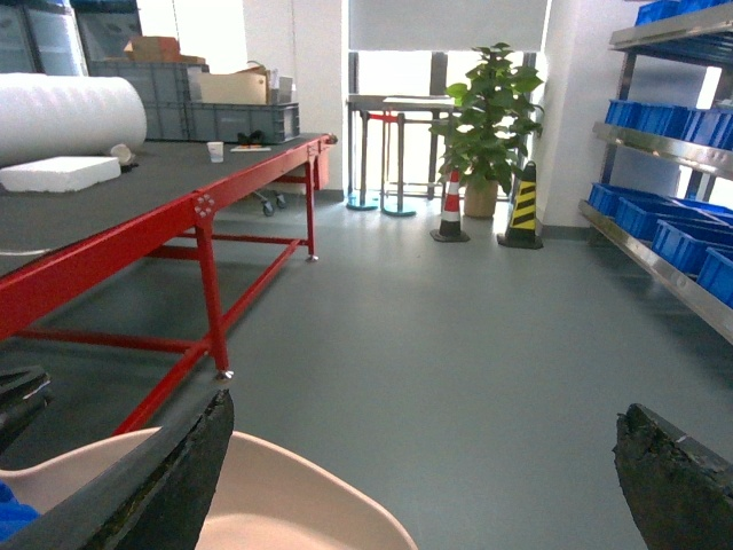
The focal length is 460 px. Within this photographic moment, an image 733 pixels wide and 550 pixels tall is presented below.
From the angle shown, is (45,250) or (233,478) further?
(45,250)

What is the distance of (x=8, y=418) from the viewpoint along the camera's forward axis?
0.24 meters

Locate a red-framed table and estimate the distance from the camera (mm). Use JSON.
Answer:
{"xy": [195, 218], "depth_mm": 1632}

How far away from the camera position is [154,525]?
0.233ft

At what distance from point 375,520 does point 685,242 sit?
2468 millimetres

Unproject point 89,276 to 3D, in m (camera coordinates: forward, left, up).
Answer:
(1.146, 0.717, 0.022)

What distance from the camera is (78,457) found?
256mm

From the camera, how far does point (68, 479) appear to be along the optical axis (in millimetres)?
252

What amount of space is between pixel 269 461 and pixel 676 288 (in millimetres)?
2382

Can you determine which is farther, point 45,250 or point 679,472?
point 45,250

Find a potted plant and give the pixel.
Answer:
(487,127)

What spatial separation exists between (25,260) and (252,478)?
1090 millimetres

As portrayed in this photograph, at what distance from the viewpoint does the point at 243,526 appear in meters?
0.23

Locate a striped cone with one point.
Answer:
[526, 205]

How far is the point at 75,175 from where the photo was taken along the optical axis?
5.323ft

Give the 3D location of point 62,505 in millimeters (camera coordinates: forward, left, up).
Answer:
(70, 48, -34)

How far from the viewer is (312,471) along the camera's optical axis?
0.23 metres

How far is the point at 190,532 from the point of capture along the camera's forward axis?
3.35 inches

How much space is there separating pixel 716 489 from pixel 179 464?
86 mm

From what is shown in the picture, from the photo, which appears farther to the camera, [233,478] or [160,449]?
[233,478]
